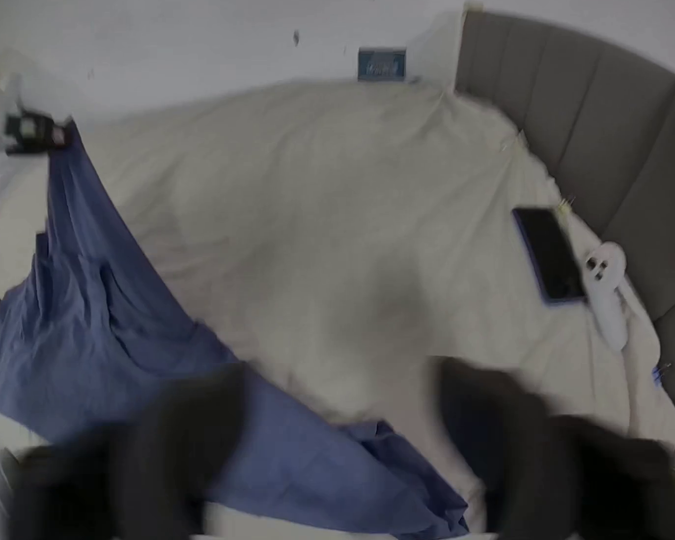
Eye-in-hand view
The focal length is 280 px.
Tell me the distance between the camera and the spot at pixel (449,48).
Maybe 0.737 m.
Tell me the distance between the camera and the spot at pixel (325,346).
Maybe 0.267 m.
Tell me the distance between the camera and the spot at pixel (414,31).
Maybe 0.700 m.
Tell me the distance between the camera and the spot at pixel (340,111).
Maybe 0.581 m.
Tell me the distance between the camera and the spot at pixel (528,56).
Maybe 0.401 m.
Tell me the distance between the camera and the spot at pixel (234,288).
Maybe 0.309 m.
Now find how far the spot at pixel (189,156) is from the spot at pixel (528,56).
Around 0.795 m.
